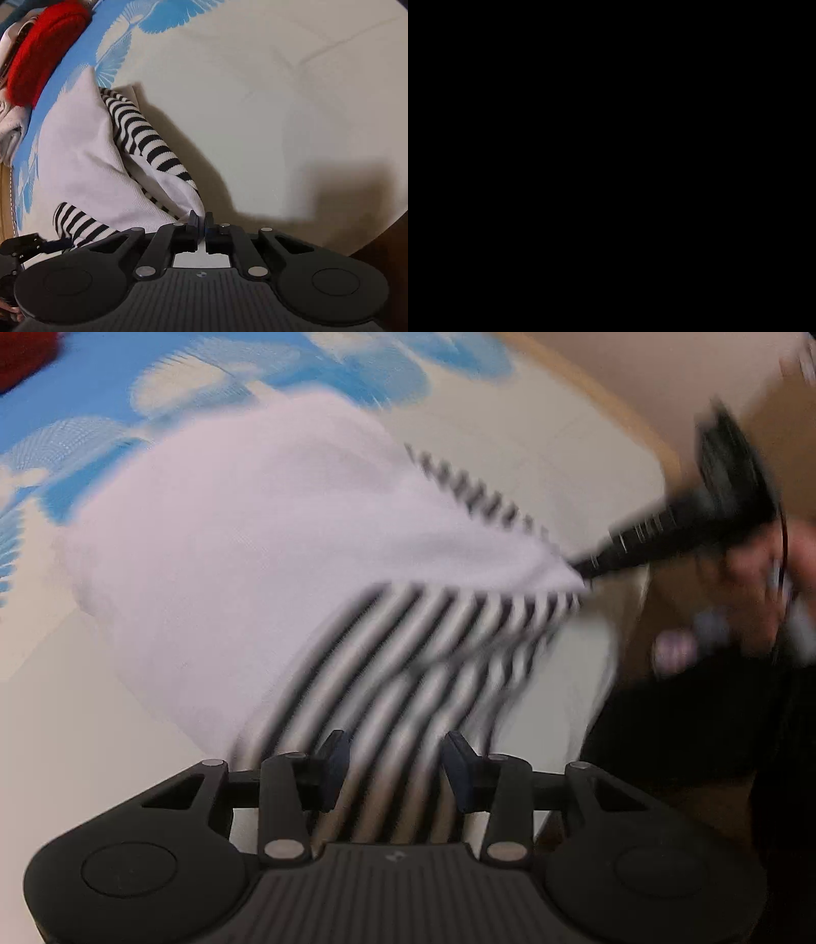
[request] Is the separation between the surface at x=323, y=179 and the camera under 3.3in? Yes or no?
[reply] no
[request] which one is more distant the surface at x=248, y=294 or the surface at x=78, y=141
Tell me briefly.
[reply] Looks like the surface at x=78, y=141.
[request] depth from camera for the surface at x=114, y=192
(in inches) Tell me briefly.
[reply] It's about 7.5in away.
